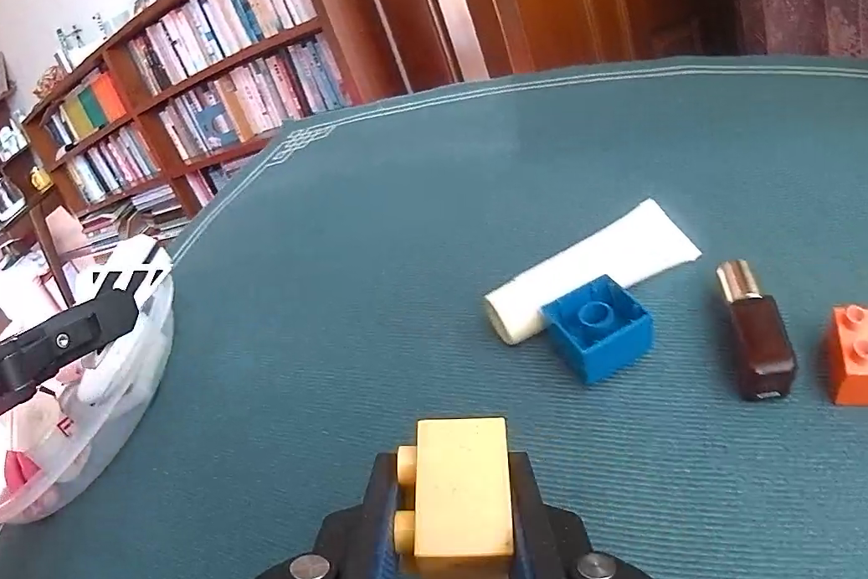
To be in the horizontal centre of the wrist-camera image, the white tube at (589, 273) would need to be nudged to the left.
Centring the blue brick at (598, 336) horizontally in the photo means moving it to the left.
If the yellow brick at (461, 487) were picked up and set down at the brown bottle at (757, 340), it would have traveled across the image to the right.
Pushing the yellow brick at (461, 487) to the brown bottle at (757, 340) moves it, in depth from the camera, farther
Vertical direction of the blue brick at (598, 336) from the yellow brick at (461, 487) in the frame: up
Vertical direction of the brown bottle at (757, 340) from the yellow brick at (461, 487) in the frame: up
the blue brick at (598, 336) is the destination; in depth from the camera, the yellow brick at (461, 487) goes farther
